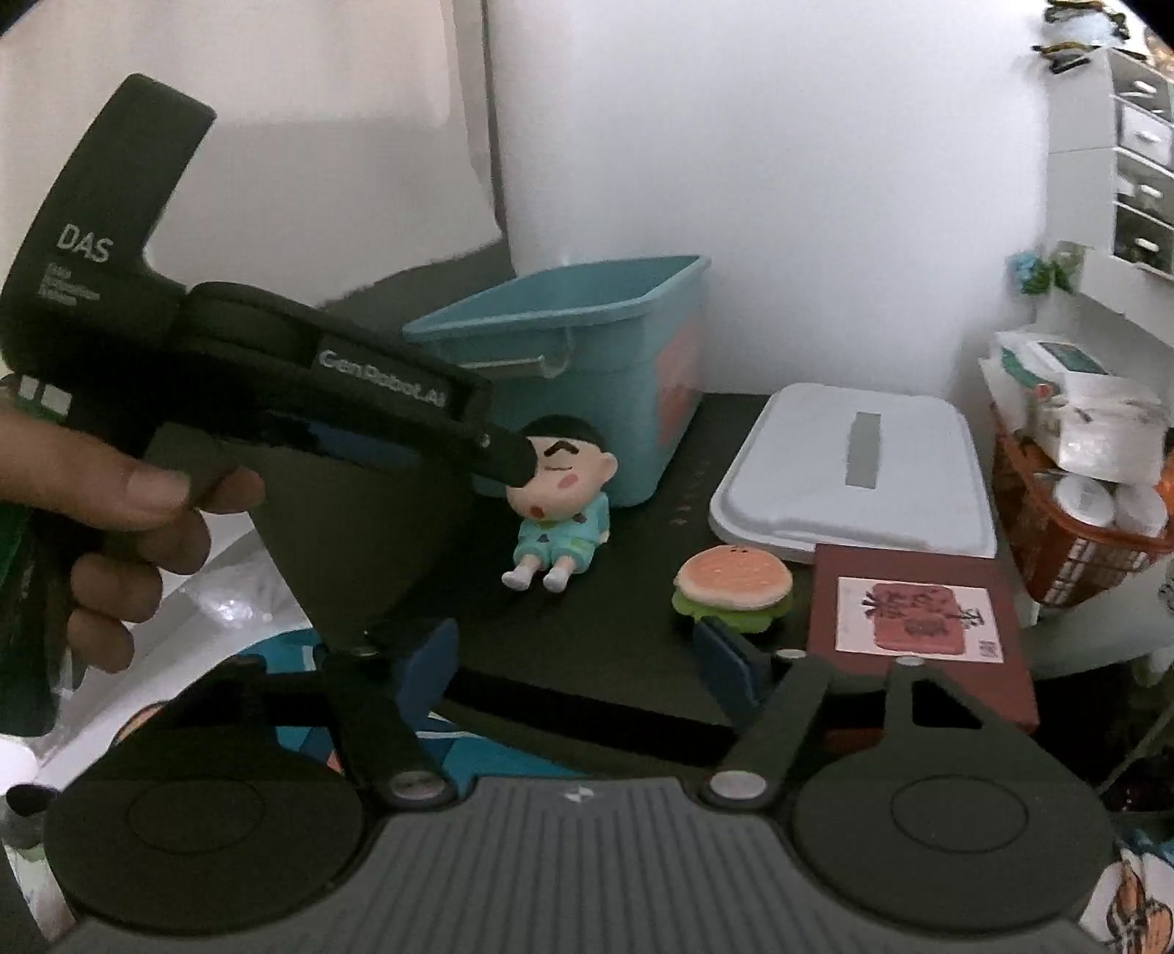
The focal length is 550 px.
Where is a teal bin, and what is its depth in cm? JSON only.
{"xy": [601, 343], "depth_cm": 32.8}
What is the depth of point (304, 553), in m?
0.31
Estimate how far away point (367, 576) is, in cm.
35.3
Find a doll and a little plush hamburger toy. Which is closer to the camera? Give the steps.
Doll: at (560, 508), depth ≈ 33.2 cm
Little plush hamburger toy: at (735, 584), depth ≈ 27.0 cm
Compare the depths: 27.0 < 33.2
Answer: little plush hamburger toy
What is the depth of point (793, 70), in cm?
38.5
